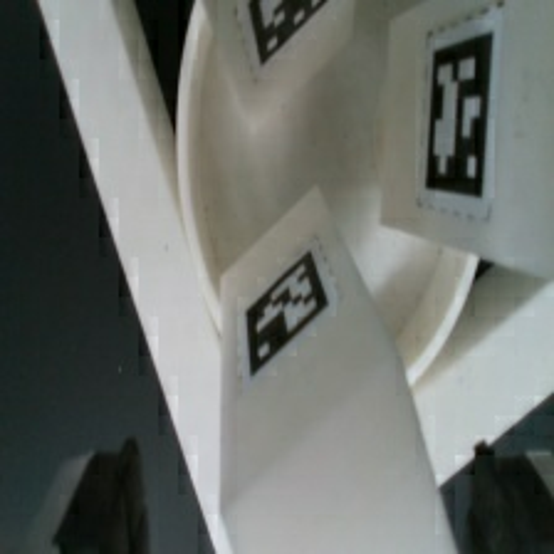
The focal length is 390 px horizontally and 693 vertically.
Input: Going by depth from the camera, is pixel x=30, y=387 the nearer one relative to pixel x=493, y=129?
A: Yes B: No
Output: B
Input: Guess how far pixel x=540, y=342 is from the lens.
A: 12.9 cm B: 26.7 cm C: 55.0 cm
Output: A
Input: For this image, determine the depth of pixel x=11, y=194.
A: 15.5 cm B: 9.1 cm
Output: A
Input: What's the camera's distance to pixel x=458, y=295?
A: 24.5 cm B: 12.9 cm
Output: B
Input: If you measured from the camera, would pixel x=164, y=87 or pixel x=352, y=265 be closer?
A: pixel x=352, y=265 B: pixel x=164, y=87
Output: A
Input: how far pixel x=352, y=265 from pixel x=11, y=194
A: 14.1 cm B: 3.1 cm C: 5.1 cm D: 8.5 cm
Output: A
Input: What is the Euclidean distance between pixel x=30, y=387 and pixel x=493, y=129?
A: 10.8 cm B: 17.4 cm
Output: B
